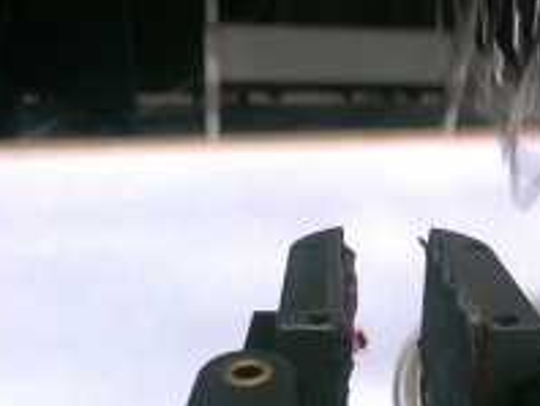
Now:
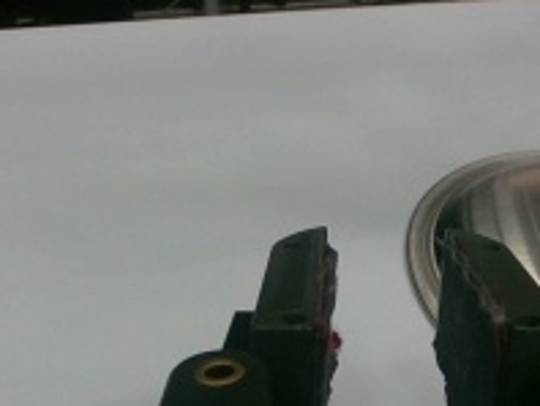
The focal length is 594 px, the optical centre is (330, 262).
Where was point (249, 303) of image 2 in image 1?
out of view
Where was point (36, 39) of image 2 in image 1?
[64, 160]
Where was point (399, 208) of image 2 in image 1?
[391, 348]
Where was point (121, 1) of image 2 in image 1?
[127, 89]
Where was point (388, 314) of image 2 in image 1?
out of view
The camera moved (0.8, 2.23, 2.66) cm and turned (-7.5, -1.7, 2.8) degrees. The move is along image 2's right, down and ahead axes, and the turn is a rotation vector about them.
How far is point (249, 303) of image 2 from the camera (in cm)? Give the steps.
Same point in image 1: out of view, so can't triangulate
Depth ≈ 18.6 cm
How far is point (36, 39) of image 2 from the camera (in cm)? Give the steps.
Same point in image 1: (64, 160)
Lens distortion: small
Without the rotation = (64, 160) rotated by (7.5, 1.7, -2.8) degrees = (71, 93)
Parallax in y = 93 − 39 = 54 px
Pixels from centre = 93 − 262 = -169 px
Depth = (focal length × move down − pixels from centre × move ahead) ÷ parallax = (594 × 2.23 − (-169) × 2.66) ÷ 54 = (1324.62 − (-449.54)) ÷ 54 = 1774.16 ÷ 54 = 32.9 cm
